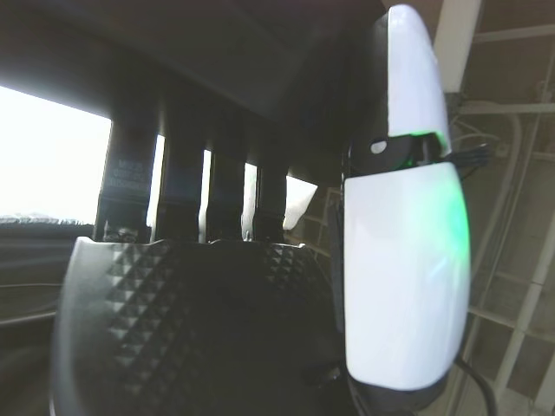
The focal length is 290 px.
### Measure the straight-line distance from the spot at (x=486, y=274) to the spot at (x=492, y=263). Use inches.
3.3 inches

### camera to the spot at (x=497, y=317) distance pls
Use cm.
190.3 centimeters

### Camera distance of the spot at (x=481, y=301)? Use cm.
196.6 centimeters

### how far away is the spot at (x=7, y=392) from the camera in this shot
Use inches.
17.0 inches

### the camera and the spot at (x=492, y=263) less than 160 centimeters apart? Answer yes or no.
No

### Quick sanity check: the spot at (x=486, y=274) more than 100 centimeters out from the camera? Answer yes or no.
Yes

